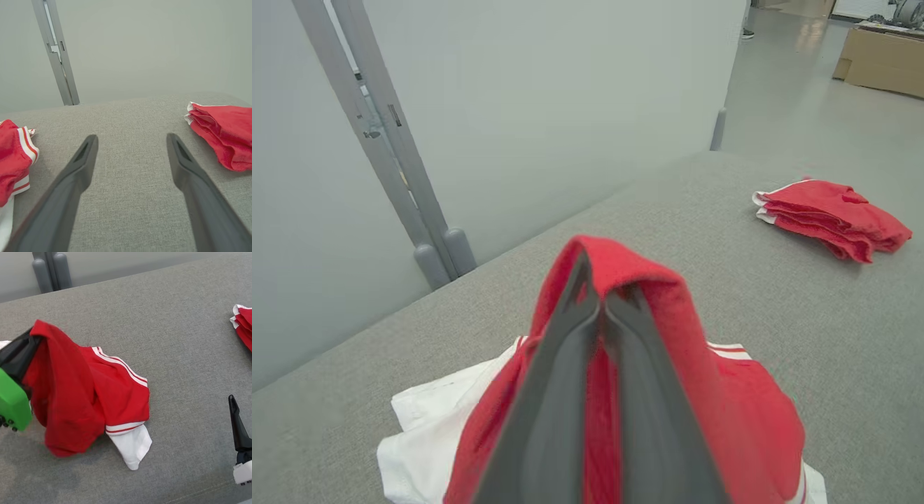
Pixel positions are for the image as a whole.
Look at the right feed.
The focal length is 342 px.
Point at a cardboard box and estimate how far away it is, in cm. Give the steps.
Location: (902, 59)
Endpoints: (896, 93), (907, 36)
Apparent span = sqrt((907 - 896)^2 + (93 - 36)^2) = 58 px
Real span: about 29.1 cm
Depth = focal length * real span / apparent span = 342 * 29.1 / 58 = 171.6 cm
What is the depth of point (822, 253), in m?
0.449
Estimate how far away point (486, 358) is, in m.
0.347
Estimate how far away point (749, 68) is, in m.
2.415
